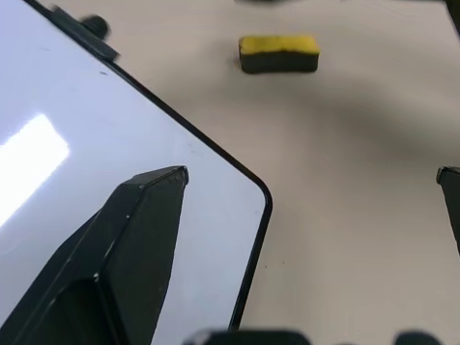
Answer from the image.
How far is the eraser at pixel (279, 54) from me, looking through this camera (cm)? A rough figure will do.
33 centimetres
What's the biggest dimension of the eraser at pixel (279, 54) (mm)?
69 millimetres
